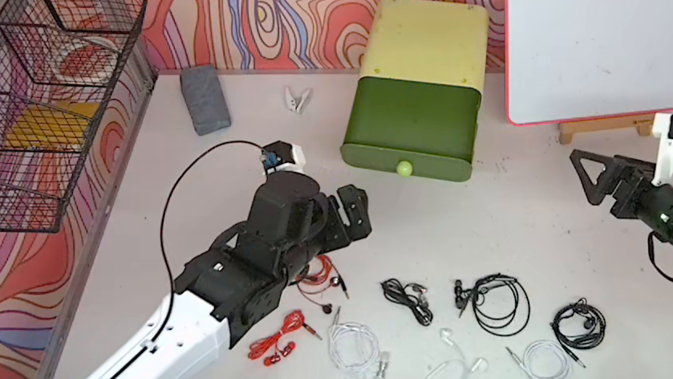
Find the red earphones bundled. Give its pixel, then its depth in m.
(294, 319), 0.884 m
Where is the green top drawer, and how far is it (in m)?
(415, 127), 0.940 m
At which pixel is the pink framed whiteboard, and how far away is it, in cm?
(595, 40), 102.7 cm
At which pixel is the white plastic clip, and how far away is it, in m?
(292, 104), 1.142 m
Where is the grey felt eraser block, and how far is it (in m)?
(201, 86), 1.166 m
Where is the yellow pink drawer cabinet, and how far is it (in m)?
(415, 38), 0.973 m
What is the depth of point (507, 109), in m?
1.07
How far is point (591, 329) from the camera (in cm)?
87.7
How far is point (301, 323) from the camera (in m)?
0.89
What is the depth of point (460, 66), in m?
0.92
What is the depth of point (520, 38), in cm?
101.0
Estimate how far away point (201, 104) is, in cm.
113.5
